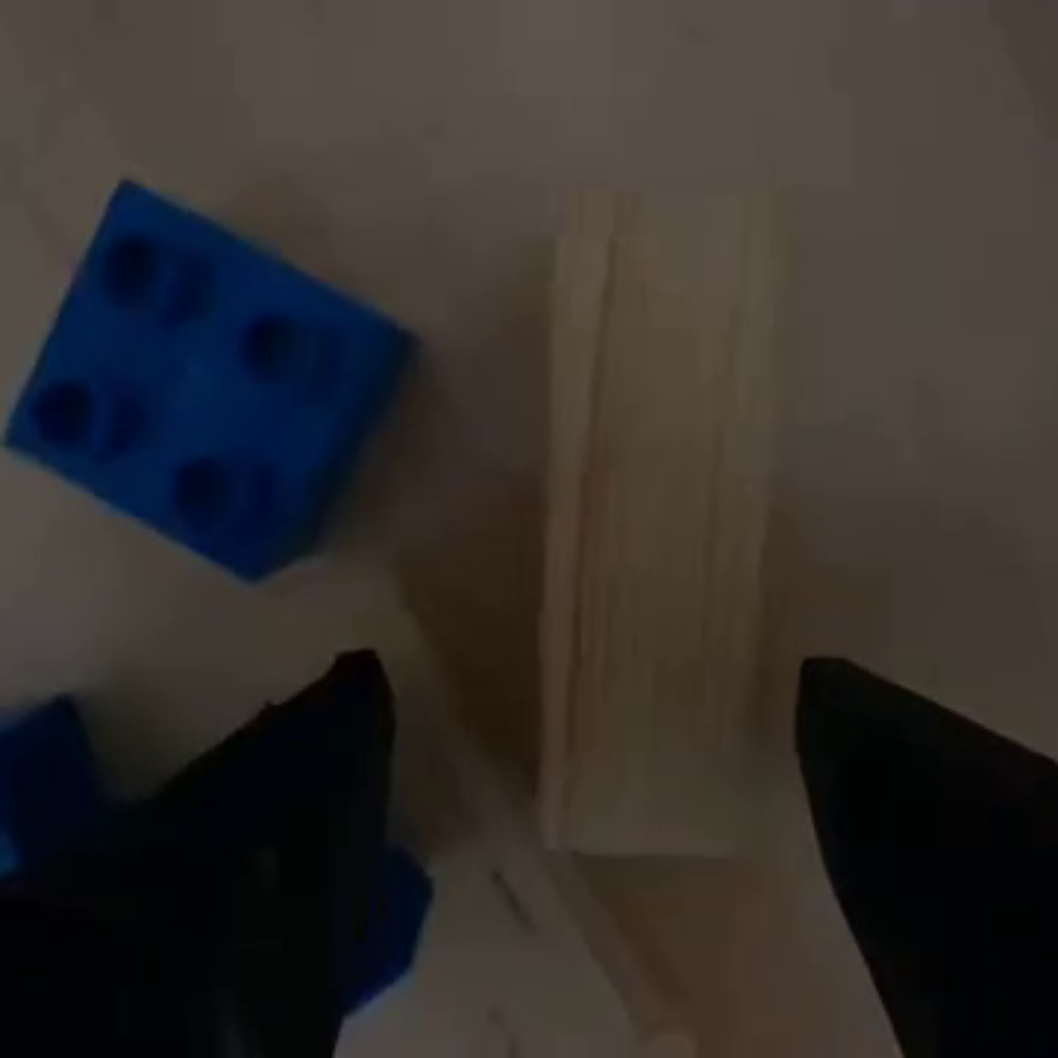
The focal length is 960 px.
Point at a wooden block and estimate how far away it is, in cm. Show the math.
Position in the image: (665, 254)
Edges: (645, 854), (667, 196)
Apparent span = sqrt((667 - 645)**2 + (854 - 196)**2) = 658 px
Actual span ~ 8.0 cm
Distance from the camera = focal length * actual span / apparent span = 960 * 8.0 / 658 = 11.7 cm
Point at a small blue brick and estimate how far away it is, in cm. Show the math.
Position in the image: (207, 392)
Edges: (137, 514), (272, 256)
Apparent span = sqrt((272 - 137)**2 + (514 - 256)**2) = 291 px
Actual span ~ 3.1 cm
Distance from the camera = focal length * actual span / apparent span = 960 * 3.1 / 291 = 10.2 cm
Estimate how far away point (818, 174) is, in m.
0.110
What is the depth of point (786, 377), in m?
0.114
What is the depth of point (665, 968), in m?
0.125
